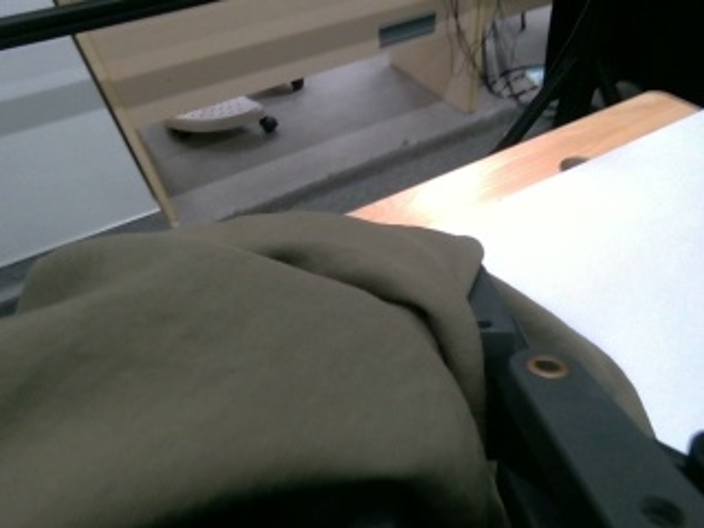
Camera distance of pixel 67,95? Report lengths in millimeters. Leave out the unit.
1186
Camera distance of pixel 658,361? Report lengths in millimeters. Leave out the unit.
376
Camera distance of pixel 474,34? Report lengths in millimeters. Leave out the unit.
1624
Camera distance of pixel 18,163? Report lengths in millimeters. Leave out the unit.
1238
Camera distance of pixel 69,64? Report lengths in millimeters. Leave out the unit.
1147
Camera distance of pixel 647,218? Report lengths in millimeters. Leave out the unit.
491
